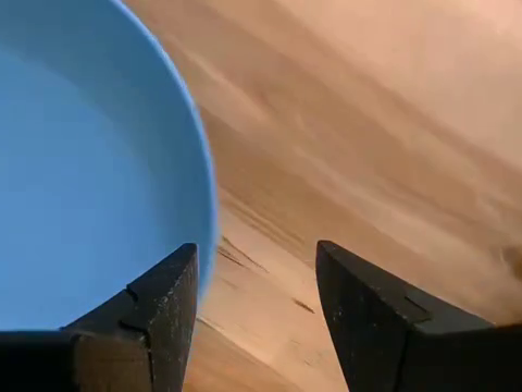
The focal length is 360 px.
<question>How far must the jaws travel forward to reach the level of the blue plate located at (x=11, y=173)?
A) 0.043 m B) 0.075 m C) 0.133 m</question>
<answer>B</answer>
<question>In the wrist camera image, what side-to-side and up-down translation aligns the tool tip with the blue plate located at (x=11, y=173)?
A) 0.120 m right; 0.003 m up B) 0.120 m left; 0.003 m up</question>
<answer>B</answer>
